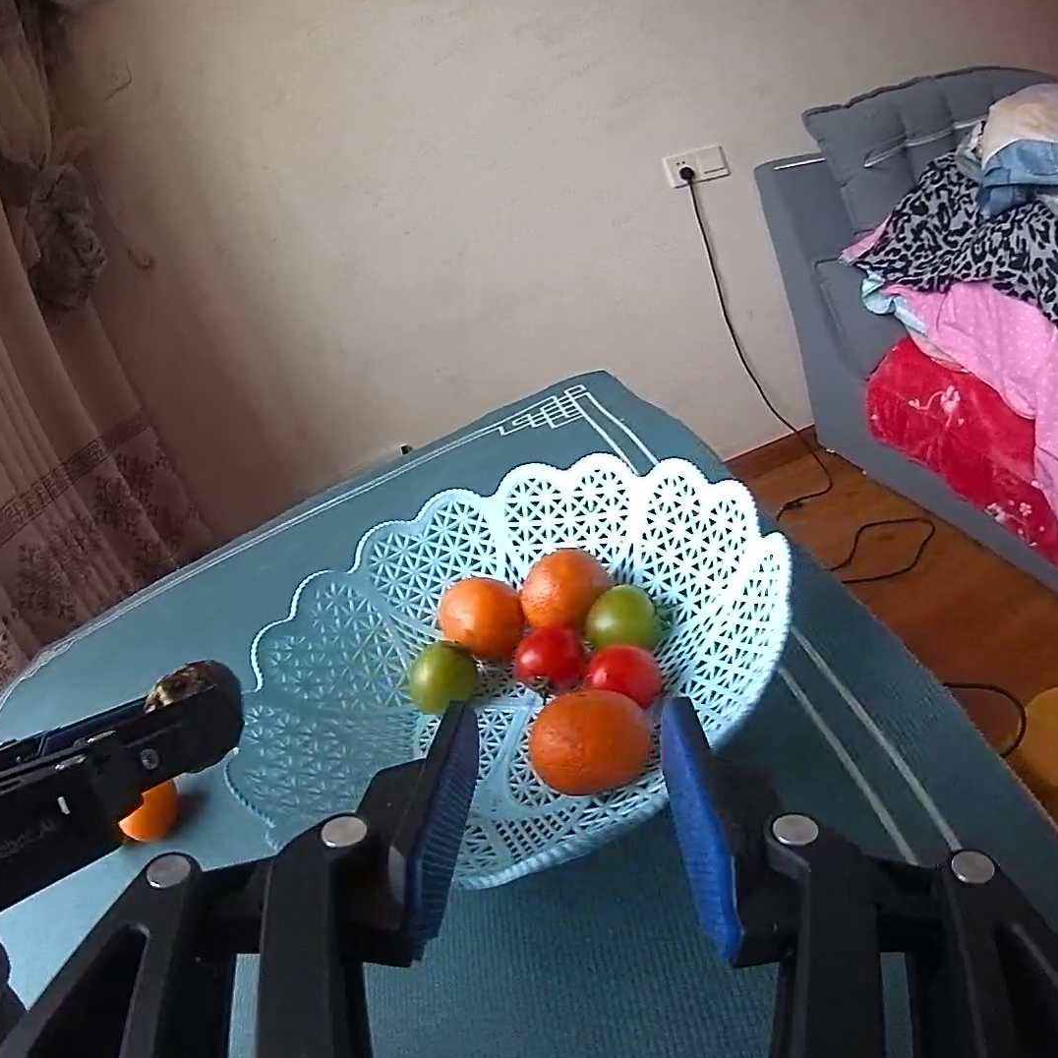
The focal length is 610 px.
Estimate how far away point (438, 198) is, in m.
1.24
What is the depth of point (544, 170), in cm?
126.0
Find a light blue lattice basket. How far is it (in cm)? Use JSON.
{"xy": [326, 713], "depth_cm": 24.0}
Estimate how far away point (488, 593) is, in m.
0.26
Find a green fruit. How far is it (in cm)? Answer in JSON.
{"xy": [621, 616], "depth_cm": 23.4}
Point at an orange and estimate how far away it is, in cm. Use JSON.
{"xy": [588, 744], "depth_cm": 17.7}
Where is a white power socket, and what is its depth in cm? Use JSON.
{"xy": [709, 163], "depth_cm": 132.1}
